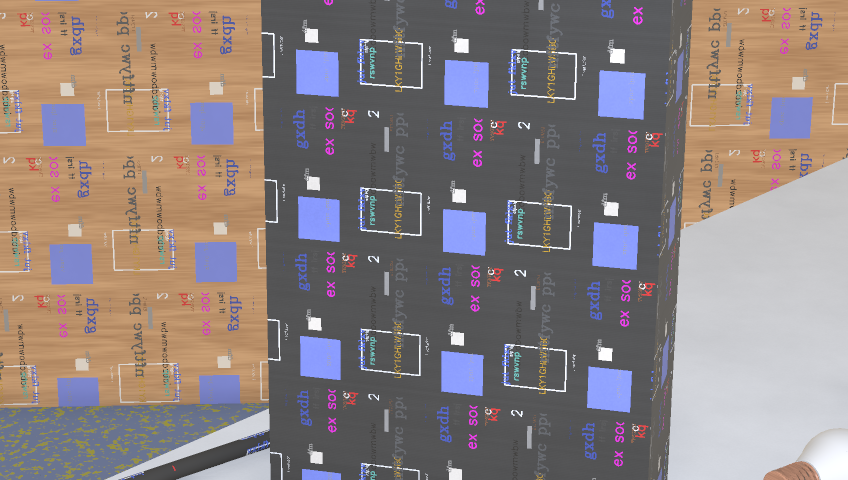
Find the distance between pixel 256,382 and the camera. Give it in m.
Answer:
Somewhere near 3.17 meters.
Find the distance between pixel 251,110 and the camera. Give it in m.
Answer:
Somewhere near 3.02 meters.
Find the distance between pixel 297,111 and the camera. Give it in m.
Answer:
Somewhere near 0.73 meters.
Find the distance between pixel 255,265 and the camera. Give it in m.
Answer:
Somewhere near 3.10 meters.
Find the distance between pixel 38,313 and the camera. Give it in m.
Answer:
Somewhere near 3.11 meters.
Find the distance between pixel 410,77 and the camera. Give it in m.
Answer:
Somewhere near 0.72 meters.
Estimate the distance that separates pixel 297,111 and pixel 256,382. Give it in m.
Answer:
~2.46 meters
